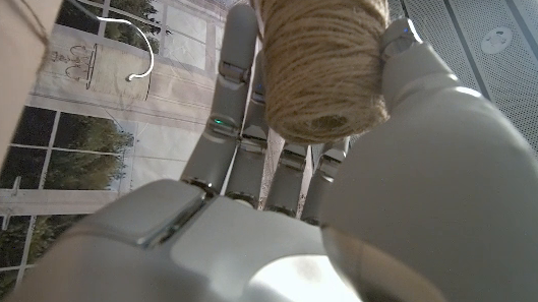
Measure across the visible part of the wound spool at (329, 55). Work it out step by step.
Actual size ≈ 5.2 cm
Edges: (262, 55), (380, 55)
Size in the image = 380 − 262 = 118 px
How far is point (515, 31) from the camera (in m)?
1.008
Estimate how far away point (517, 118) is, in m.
0.961
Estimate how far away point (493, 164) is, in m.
0.047
